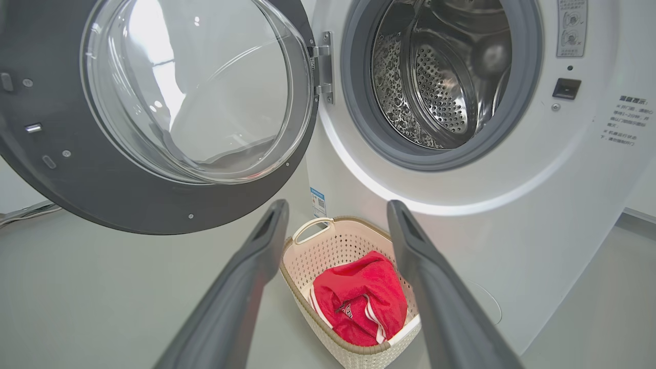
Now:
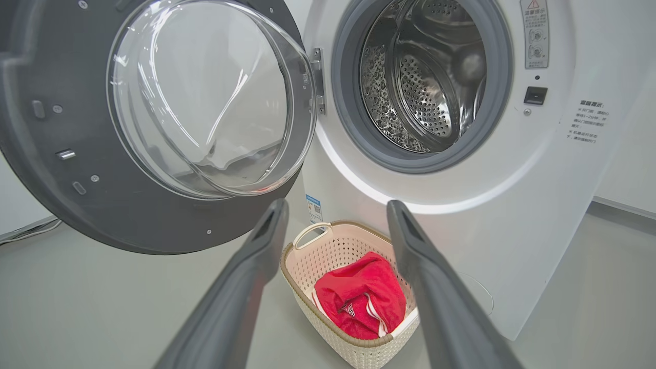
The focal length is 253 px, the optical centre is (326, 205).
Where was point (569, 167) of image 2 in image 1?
[600, 171]
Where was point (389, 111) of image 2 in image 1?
[402, 104]
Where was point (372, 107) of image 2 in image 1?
[384, 99]
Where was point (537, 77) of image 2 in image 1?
[570, 67]
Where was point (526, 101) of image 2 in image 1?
[555, 95]
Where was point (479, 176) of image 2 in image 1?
[496, 176]
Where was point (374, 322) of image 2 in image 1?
[373, 325]
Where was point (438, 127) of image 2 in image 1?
[453, 123]
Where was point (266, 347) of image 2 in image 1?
[259, 344]
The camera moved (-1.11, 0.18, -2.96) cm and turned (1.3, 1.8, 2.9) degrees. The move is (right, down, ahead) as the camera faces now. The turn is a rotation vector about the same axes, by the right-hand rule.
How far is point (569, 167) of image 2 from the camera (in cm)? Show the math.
In image 1: (600, 171)
Lens distortion: too large to triangulate
Estimated depth: about 30.6 cm
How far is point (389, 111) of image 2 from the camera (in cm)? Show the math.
In image 1: (402, 104)
Lens distortion: small
With the camera's turn undone = (402, 104) rotated by (-1.3, -1.8, -2.9) degrees = (388, 108)
Parallax in y = 108 - 111 = -3 px, too small to triangulate
Estimated depth: about 47.6 cm
